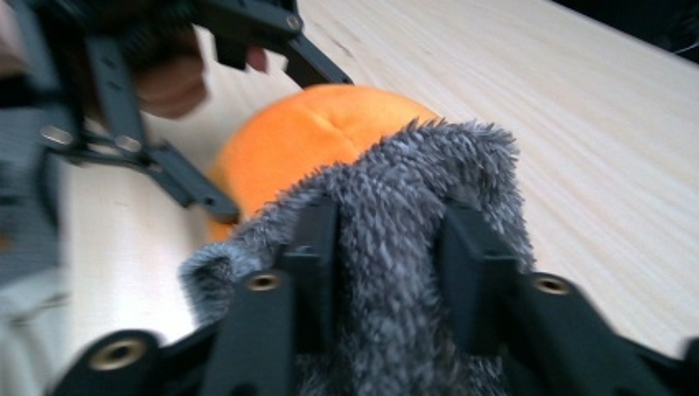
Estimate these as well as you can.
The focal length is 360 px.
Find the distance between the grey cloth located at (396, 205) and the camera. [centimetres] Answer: ~8.4 centimetres
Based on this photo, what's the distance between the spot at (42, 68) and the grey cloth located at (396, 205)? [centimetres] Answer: ~13.6 centimetres
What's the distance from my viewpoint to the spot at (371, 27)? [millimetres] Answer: ~429 millimetres
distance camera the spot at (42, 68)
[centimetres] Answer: ~12.7 centimetres
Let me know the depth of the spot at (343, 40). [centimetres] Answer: ~40.2 centimetres
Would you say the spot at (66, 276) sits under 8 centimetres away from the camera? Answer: No
